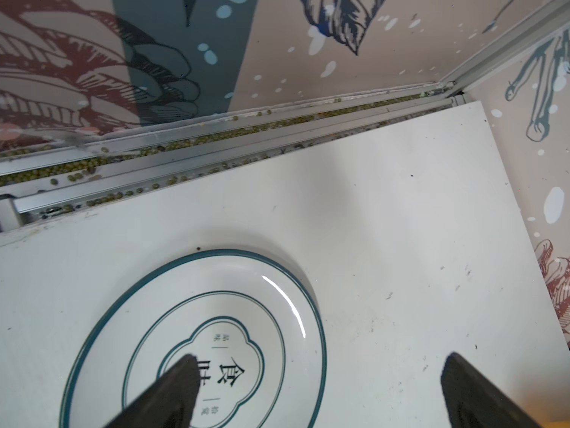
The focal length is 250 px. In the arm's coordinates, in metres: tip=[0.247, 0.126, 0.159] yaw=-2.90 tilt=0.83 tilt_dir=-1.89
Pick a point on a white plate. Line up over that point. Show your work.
White plate: at (221, 305)
Going straight down, the gripper lands at: (232, 319)
Error right in the picture ≈ -0.010 m
Error up in the picture ≈ 0.011 m
Picture right, in the arm's axes = (cos(yaw), sin(yaw)) = (cos(-2.90), sin(-2.90)) = (-0.971, -0.239)
Picture up, in the arm's axes = (-sin(yaw), cos(yaw)) = (0.239, -0.971)
Move = error right · picture right + error up · picture up = -0.010 · (-0.971, -0.239) + 0.011 · (0.239, -0.971) = (0.012, -0.008) m
New position = tip + move = (0.247, 0.126) + (0.012, -0.008) = (0.259, 0.118) m
Distance to move = √(0.012² + (-0.008)²) = 0.014 m
Already lined up (within 0.02 m)? 0.014 < 0.02, so yes
